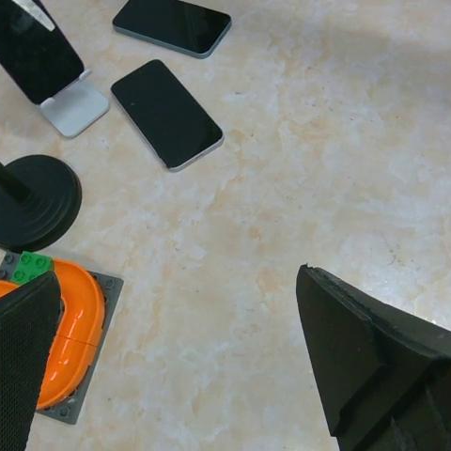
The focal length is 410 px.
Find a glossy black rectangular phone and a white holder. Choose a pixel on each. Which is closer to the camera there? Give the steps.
Glossy black rectangular phone: pixel (31, 49), depth ≈ 41.0 cm
White holder: pixel (78, 105), depth ≈ 47.6 cm
Depths: 41.0 < 47.6
Answer: glossy black rectangular phone
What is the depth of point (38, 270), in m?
0.370
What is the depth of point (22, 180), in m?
0.431
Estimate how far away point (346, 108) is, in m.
0.418
